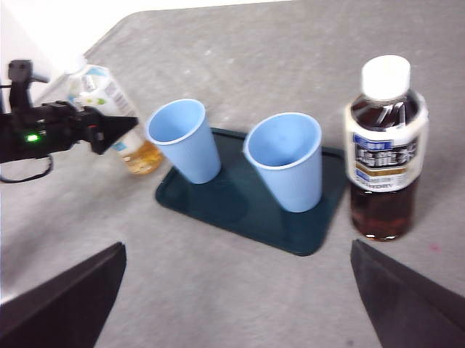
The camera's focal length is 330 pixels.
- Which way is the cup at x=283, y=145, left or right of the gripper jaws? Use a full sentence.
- To bring the tool in line with the cup at x=283, y=145, nudge it right.
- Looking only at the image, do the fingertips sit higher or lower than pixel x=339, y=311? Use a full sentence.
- In the image, the fingertips appear higher than pixel x=339, y=311.
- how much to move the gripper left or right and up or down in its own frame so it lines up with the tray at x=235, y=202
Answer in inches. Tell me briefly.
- It's 0.2 in to the left and 5.1 in down.
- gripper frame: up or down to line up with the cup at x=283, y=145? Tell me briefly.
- Move the gripper down.
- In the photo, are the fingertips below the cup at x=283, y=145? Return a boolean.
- True.
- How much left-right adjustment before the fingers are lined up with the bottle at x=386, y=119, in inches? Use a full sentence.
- The lateral move that lines the hand up with the bottle at x=386, y=119 is 4.3 in to the right.
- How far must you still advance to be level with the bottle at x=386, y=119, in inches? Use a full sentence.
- The fingertips would draw level with the bottle at x=386, y=119 after a forward move of 5.3 in.
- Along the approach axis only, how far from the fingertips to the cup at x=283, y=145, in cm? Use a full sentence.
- Along the gripper's pointing direction, the cup at x=283, y=145 lies ahead of the fingertips by 28.8 cm.
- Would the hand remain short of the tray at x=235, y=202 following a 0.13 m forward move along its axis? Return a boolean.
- True
